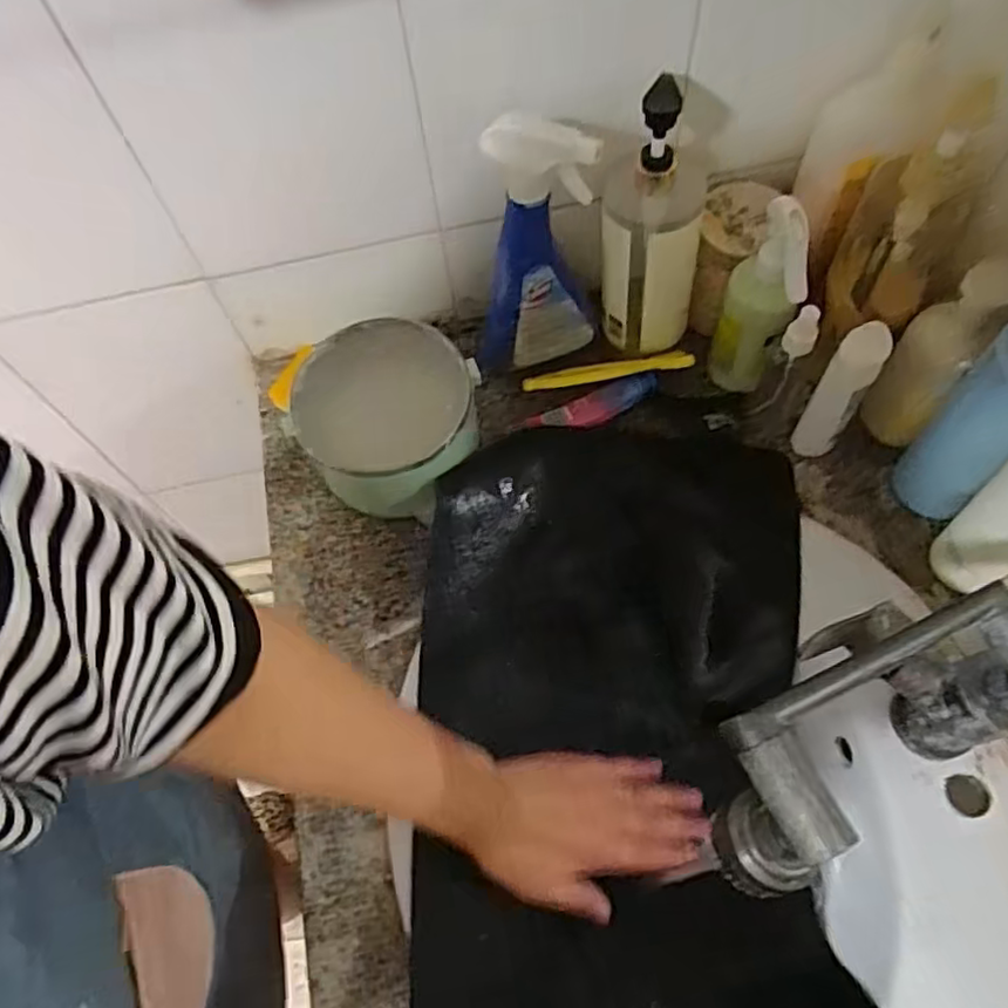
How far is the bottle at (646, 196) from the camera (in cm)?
61.6
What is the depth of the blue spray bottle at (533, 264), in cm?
59.2
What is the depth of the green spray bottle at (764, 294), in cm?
60.9
